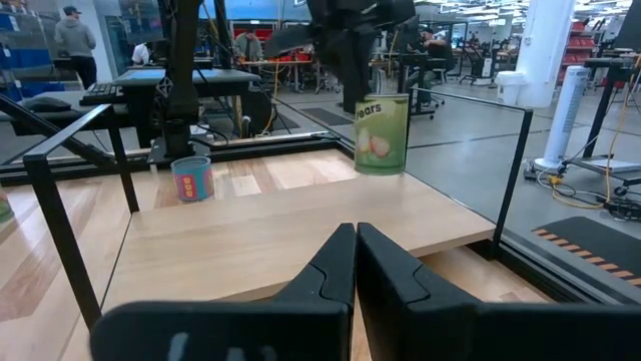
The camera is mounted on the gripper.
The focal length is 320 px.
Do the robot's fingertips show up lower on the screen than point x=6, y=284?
No

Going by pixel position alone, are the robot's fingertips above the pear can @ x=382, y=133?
No

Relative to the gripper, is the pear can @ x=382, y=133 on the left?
No

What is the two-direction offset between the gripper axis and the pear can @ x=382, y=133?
62 mm right, 33 mm down

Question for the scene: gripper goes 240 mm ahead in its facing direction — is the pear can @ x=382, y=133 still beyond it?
Yes

